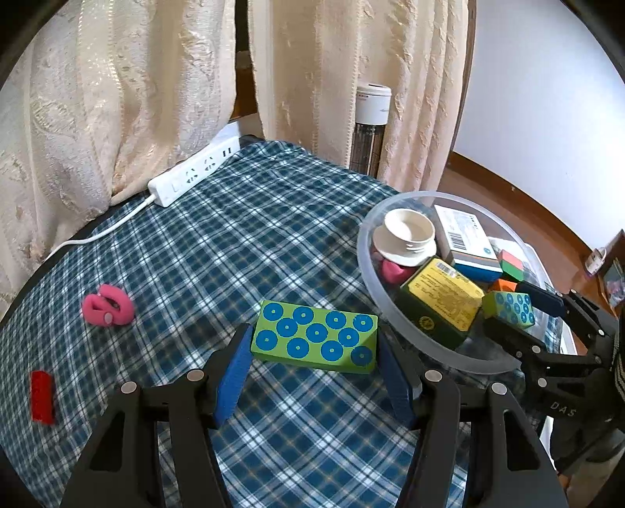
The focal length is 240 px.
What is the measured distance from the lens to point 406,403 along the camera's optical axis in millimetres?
67

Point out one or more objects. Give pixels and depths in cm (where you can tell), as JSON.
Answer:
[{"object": "red brick", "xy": [41, 395]}, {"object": "bench", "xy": [241, 242], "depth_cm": 25.8}, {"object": "white power strip", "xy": [195, 176], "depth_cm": 34.1}]

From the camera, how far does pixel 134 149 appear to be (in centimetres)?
29.9

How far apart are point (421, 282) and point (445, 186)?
1.999 meters

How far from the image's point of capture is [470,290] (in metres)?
0.174

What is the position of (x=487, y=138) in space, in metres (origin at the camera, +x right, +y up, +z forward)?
(1.657, 1.204, 1.609)

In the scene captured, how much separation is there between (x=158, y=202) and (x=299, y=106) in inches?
13.98

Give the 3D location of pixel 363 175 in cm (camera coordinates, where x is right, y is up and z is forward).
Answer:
(7.7, 13.7, 34.7)

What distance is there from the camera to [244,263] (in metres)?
0.237

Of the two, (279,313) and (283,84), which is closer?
(279,313)

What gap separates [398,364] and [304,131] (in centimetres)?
53.6

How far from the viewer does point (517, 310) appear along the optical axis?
0.140m

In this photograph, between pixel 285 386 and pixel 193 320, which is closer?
pixel 285 386

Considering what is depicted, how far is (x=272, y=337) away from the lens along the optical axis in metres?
0.109

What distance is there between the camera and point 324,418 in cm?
14.7

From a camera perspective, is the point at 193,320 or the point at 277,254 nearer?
the point at 193,320

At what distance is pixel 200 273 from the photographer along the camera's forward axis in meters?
0.230

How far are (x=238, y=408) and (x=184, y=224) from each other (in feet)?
0.777
